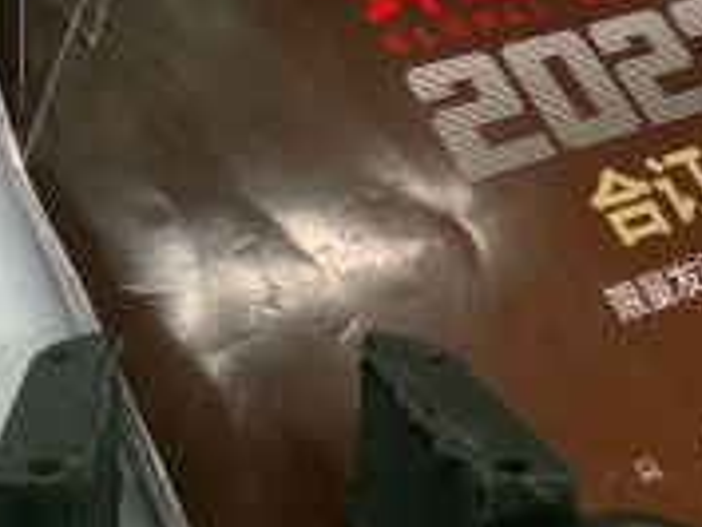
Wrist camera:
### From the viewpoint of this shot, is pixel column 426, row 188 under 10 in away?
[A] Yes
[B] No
[A] Yes

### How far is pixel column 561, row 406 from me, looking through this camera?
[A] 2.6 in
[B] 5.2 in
[B] 5.2 in

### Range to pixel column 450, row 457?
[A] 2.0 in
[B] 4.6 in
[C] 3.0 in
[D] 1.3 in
[C] 3.0 in

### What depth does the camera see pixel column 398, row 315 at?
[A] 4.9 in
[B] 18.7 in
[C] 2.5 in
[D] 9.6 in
[A] 4.9 in

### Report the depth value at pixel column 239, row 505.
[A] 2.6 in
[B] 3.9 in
[B] 3.9 in

